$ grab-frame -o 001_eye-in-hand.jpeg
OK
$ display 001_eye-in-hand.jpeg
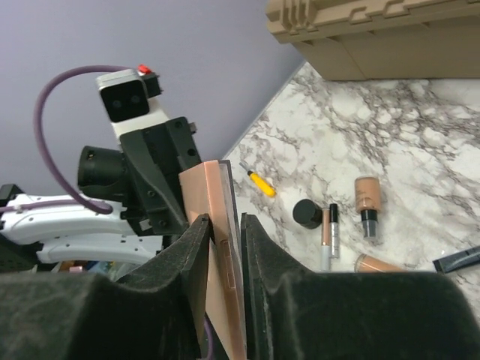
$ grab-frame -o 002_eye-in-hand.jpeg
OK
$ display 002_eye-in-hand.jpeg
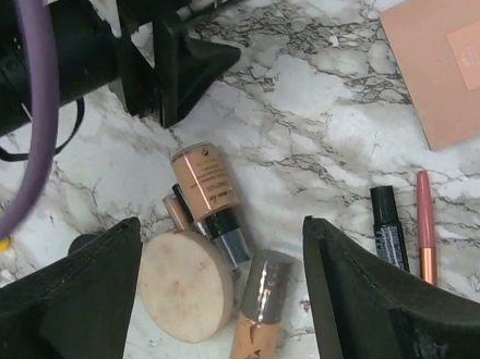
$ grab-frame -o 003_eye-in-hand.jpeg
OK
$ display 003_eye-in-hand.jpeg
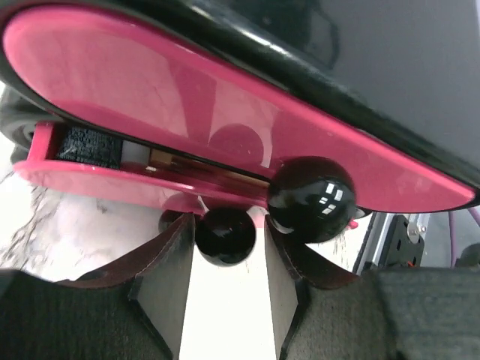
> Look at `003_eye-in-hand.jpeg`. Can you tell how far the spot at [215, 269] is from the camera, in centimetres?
approximately 24.4 cm
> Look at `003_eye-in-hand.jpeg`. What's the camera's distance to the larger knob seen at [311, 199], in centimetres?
approximately 9.6 cm
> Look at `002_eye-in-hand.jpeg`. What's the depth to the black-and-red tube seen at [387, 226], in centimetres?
approximately 28.2 cm
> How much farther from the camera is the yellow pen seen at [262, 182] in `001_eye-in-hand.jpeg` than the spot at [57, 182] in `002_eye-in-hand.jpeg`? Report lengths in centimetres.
21.5 cm
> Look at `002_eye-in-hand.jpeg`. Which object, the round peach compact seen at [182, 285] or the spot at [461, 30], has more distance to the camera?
the round peach compact seen at [182, 285]
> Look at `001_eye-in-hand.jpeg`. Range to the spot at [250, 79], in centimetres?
approximately 74.5 cm
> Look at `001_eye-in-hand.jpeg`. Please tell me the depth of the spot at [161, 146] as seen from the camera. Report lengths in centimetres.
approximately 27.1 cm
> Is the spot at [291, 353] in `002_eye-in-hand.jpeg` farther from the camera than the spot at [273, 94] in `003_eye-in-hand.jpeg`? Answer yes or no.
yes
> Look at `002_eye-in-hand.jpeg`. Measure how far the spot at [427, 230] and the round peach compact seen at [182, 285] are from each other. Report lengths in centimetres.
approximately 18.2 cm
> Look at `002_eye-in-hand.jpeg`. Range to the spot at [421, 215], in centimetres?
approximately 28.3 cm
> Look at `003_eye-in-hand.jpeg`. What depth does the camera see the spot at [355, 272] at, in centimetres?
approximately 34.3 cm
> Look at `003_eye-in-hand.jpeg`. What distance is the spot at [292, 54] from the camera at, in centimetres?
approximately 7.0 cm
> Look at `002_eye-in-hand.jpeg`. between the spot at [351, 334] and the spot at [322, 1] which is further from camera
the spot at [322, 1]
